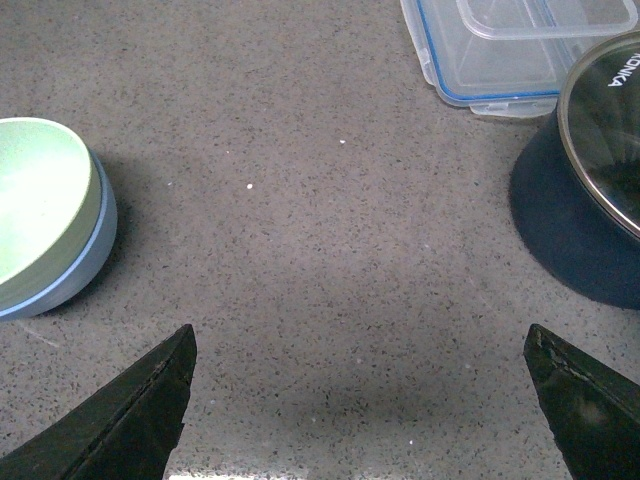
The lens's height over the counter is 10.6 inches.
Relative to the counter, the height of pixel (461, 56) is 1.9 inches.
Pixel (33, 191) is 0.8 inches above the counter.
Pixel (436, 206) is 0.0 inches above the counter.
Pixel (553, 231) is 1.4 inches above the counter.
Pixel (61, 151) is 2.0 inches above the counter.
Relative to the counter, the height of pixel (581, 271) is 1.0 inches.
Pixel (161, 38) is 0.0 inches above the counter.
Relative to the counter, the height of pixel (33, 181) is 1.0 inches.
